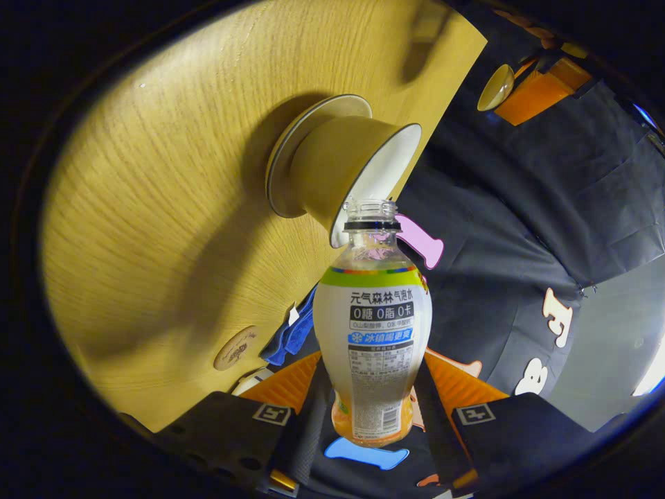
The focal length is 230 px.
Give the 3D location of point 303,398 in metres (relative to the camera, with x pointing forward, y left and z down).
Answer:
(0.080, 0.018, 0.077)

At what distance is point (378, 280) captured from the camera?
9.1 cm

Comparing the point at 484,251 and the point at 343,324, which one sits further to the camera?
the point at 484,251

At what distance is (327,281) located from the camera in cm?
10.1

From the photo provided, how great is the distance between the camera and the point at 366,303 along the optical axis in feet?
0.28

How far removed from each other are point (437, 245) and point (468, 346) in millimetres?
469

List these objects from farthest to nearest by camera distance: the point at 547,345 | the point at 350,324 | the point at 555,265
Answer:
the point at 555,265 > the point at 547,345 > the point at 350,324

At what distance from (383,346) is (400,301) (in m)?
0.02

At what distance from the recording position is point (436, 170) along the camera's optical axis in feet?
2.76

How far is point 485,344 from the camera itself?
1.999ft

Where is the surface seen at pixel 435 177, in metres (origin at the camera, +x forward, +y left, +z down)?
(0.841, -0.433, -0.362)

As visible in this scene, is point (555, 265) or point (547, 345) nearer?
point (547, 345)

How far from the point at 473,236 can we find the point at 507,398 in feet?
2.90

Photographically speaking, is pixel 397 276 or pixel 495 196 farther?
pixel 495 196

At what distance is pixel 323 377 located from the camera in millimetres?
102

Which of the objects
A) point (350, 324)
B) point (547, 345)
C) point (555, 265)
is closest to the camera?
point (350, 324)

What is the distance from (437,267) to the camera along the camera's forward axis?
78.6cm

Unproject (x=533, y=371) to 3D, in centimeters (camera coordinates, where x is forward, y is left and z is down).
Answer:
(51.4, -84.0, 61.9)

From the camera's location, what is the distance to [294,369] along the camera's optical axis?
10.8cm

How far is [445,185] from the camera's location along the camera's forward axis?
0.82 meters

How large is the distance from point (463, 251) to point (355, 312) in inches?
33.82

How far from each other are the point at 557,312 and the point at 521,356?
40.0cm

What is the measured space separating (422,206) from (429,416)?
2.939 feet
